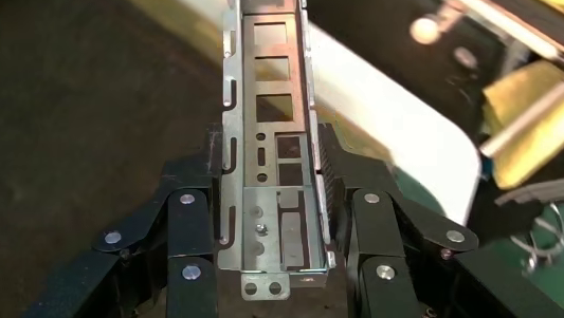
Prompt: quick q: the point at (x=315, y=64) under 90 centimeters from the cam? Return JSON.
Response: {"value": true}

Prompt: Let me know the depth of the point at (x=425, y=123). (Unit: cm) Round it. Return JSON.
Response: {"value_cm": 54}

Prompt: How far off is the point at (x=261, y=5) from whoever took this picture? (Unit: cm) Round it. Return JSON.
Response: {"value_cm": 19}

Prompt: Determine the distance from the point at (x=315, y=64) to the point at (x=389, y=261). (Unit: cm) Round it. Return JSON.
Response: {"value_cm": 43}

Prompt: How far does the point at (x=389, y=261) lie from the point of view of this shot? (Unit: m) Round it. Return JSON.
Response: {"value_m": 0.10}

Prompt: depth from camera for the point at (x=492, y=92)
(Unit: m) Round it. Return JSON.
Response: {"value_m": 1.09}

